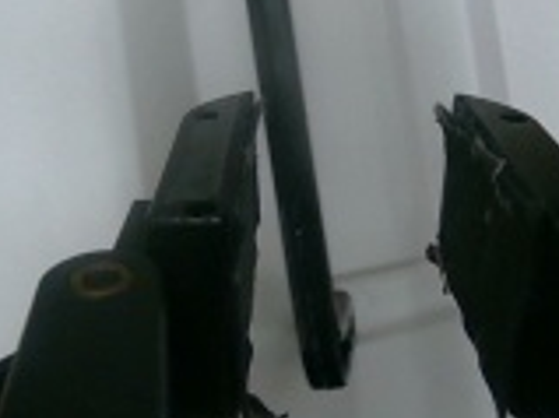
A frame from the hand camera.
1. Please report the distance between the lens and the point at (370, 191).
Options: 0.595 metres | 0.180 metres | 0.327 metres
0.180 metres
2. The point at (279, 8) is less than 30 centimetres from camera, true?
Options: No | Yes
Yes
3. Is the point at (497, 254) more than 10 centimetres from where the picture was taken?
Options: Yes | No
No
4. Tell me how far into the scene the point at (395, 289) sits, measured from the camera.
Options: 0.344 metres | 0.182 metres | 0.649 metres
0.182 metres
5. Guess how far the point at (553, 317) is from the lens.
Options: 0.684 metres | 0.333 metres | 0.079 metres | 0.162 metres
0.079 metres
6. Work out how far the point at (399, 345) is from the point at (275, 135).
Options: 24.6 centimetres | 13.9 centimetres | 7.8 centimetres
7.8 centimetres
